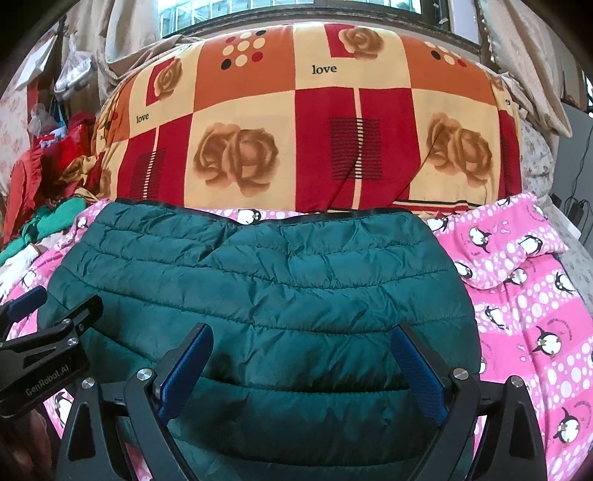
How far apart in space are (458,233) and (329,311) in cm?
35.5

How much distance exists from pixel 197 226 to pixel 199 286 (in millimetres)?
99

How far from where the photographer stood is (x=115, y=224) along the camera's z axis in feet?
0.745

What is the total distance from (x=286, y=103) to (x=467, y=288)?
19.70 inches

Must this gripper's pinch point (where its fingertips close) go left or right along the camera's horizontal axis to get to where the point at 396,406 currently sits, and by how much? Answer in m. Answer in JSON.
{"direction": "right", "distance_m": 0.055}

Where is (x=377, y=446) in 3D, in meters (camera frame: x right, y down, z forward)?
(0.043, 0.100, 0.088)

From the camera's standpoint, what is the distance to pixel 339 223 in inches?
9.26

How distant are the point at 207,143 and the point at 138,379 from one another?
20.37 inches

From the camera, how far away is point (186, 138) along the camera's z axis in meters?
0.454

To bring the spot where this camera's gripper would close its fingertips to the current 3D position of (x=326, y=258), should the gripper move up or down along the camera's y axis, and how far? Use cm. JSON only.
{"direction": "up", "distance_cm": 4.0}

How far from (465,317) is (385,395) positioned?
0.292 ft

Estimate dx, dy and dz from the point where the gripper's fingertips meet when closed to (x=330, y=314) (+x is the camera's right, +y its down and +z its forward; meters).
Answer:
(0.021, 0.000, 0.026)

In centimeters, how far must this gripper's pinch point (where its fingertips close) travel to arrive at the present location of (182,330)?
7.7

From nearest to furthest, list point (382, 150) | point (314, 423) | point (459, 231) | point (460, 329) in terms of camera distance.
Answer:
1. point (314, 423)
2. point (460, 329)
3. point (459, 231)
4. point (382, 150)

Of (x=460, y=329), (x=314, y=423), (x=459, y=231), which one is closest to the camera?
(x=314, y=423)

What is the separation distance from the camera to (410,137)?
38.7 cm

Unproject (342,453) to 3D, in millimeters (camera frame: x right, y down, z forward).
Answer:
(23, 101, 87)

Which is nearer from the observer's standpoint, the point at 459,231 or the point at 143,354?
the point at 143,354

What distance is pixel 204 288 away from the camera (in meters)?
0.154

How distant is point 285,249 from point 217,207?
1.035ft

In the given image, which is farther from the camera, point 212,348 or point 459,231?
point 459,231

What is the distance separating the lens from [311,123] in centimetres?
40.8

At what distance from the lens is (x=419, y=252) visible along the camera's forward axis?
0.193 metres

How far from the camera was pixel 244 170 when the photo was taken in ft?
1.457

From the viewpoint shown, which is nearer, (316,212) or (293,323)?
(293,323)

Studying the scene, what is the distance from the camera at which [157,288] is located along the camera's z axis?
0.501ft

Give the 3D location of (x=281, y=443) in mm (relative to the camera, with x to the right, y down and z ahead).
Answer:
(-9, 95, 91)
